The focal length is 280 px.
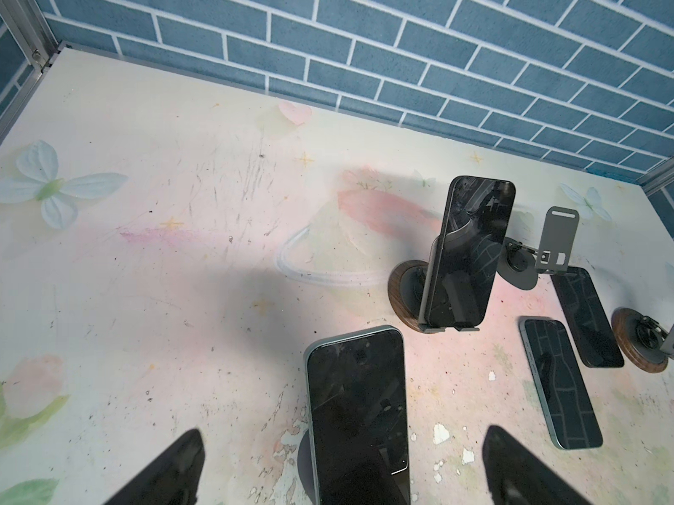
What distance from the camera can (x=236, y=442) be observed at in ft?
0.805

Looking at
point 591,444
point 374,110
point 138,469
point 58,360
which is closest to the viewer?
point 138,469

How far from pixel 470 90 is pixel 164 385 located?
606mm

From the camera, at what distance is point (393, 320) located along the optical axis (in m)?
0.340

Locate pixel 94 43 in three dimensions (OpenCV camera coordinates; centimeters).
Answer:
(-36.3, -29.2, 45.8)

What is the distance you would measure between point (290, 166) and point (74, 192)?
247 millimetres

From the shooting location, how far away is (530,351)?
357 mm

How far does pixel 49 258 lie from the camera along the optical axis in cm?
28.6

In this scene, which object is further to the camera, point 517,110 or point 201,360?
point 517,110

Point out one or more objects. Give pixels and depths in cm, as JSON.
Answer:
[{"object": "dark phone", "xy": [357, 415], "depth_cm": 18.1}]

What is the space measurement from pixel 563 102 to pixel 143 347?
2.444 ft

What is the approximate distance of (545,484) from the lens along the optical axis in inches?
2.43

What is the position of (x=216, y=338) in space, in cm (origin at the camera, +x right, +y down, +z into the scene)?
(-12.2, 8.2, 28.5)

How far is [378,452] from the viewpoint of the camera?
7.42 inches

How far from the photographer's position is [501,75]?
0.499 metres

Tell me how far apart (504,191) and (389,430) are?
234 millimetres

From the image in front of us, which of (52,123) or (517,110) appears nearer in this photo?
(52,123)

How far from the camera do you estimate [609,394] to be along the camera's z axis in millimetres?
369
